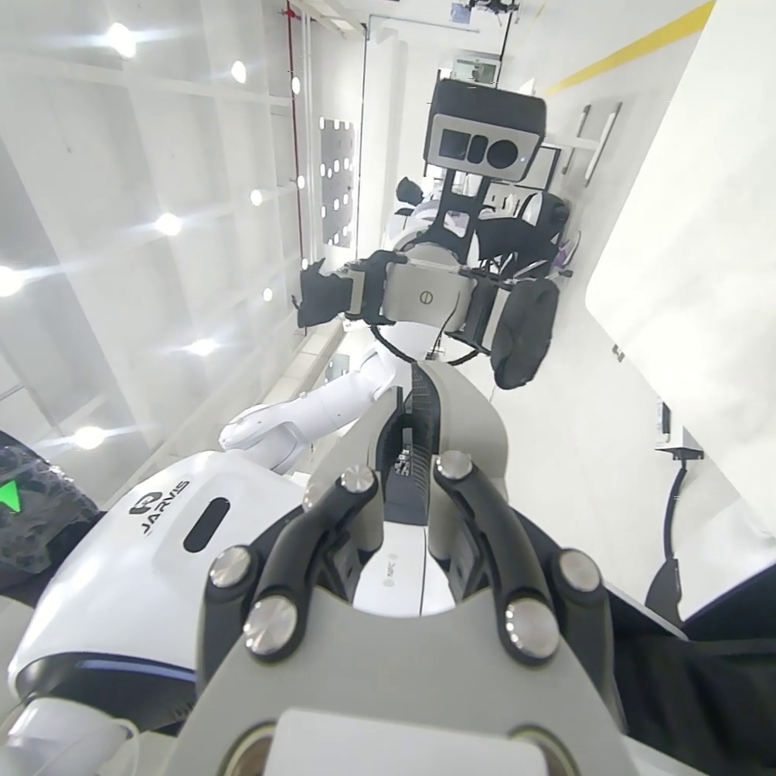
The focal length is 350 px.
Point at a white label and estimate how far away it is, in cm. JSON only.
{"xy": [327, 764], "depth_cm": 4.4}
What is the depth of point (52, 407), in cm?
383.2
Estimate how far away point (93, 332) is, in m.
4.046
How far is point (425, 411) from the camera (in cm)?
11.3
